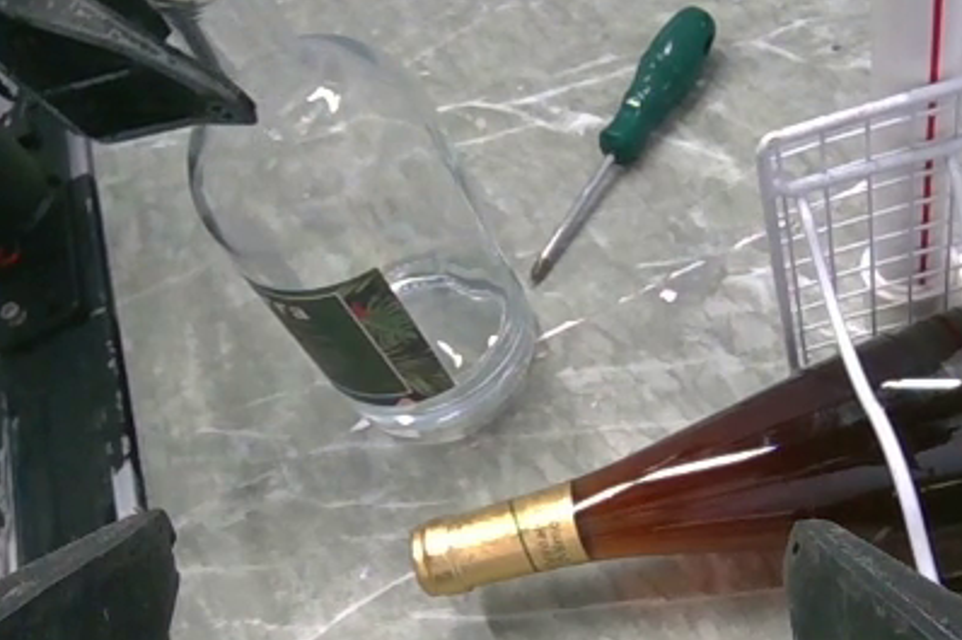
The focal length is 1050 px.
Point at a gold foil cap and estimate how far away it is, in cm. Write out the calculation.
Location: (513, 539)
Edge pixels: (413, 564), (574, 522)
Span in the image = √((574 − 413)² + (564 − 522)²) = 166 px
Real span ≈ 6.0 cm
Depth = focal length × real span ÷ span in the image = 1050 × 6.0 ÷ 166 = 38.0 cm
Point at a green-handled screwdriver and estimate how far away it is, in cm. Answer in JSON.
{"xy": [670, 66], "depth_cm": 49.8}
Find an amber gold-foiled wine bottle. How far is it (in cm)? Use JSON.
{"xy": [777, 464], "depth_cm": 34.0}
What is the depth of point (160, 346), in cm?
53.3
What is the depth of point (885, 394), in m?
0.33
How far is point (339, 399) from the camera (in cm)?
48.2
